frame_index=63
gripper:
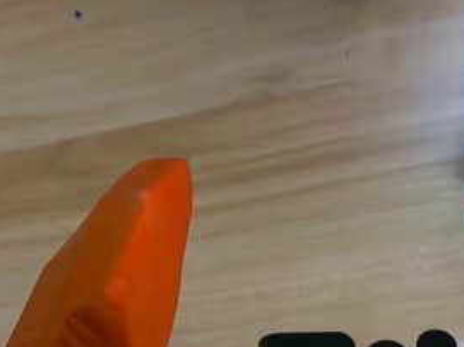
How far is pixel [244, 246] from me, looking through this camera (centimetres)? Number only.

32.2

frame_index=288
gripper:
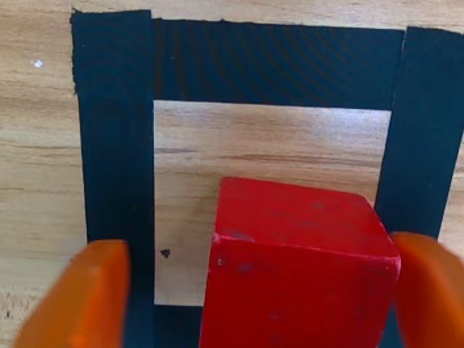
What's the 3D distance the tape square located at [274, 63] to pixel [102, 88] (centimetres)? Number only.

4.5

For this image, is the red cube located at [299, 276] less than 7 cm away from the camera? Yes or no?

no

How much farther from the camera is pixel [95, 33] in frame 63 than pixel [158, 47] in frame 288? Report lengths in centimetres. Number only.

16.3

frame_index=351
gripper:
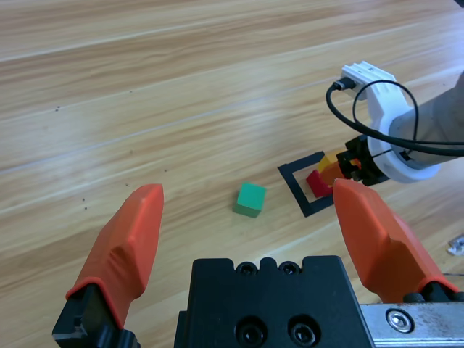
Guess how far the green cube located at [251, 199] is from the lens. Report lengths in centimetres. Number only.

44.6

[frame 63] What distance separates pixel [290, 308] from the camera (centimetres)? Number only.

32.9

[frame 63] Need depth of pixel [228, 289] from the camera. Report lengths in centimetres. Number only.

33.4

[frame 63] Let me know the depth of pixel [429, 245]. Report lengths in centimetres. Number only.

29.8

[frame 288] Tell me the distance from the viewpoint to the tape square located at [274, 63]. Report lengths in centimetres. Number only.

13.5

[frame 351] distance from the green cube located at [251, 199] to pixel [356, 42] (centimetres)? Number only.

53.3

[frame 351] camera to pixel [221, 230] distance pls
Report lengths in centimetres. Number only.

46.0

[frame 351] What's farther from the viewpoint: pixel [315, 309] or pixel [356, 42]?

pixel [356, 42]

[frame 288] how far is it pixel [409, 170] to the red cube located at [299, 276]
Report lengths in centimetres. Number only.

5.6

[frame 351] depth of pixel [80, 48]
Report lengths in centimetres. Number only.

58.5

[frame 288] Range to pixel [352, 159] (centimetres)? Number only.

14.2

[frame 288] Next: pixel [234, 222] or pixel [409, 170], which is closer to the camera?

pixel [234, 222]

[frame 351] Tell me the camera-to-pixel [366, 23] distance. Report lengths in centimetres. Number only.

74.5

